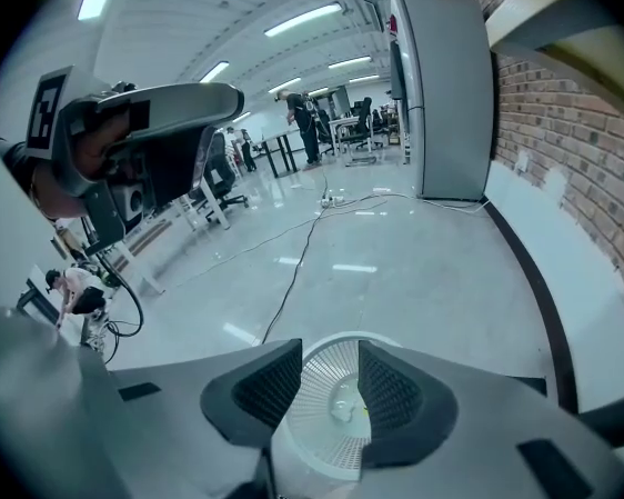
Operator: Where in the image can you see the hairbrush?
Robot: Hairbrush not found
